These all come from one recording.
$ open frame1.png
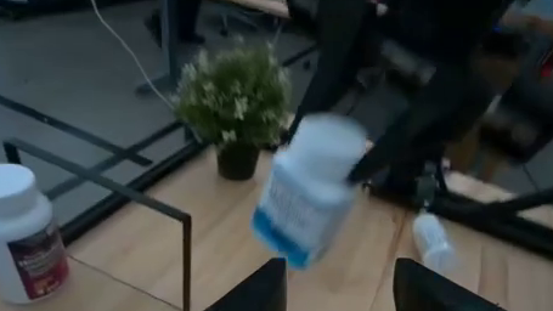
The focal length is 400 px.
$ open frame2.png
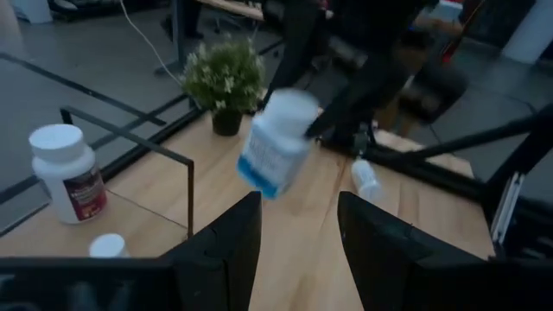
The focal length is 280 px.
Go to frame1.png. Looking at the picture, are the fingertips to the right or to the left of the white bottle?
right
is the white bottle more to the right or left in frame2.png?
left
